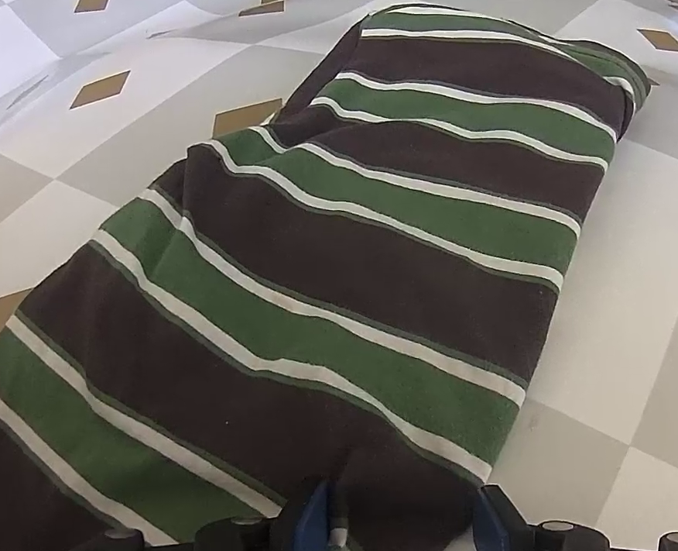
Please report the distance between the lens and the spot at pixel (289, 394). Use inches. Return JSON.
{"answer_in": 7.1}
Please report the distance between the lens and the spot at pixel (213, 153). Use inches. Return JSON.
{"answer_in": 9.9}
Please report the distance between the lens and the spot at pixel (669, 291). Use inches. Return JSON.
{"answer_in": 8.4}
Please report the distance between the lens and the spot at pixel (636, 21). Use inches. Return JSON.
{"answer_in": 20.0}
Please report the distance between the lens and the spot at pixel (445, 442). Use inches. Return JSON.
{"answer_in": 6.6}
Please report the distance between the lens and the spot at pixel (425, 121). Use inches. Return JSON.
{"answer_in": 11.0}
